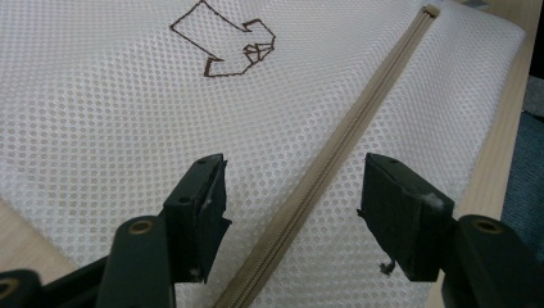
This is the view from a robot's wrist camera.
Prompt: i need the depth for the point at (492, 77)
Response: ~0.199 meters

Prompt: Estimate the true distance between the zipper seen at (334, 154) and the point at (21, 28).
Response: ~0.199 meters

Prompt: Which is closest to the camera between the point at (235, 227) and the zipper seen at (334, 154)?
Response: The point at (235, 227)

